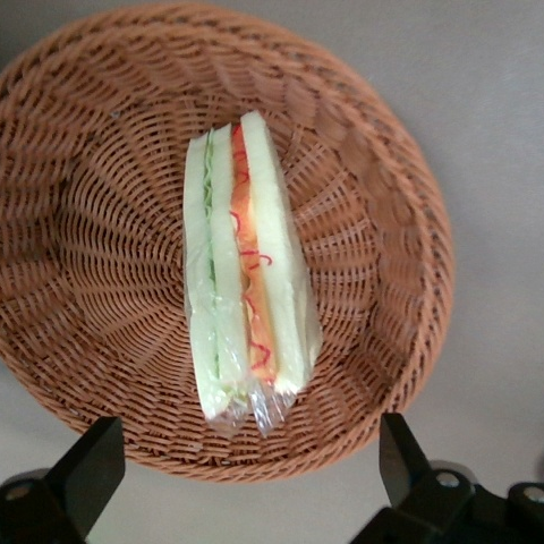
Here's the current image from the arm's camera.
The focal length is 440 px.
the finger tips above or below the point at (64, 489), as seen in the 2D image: Above
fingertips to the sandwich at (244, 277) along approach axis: 1.8 in
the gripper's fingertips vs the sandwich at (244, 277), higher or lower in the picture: Lower
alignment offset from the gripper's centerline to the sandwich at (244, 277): Left 0.7 in, then up 1.8 in
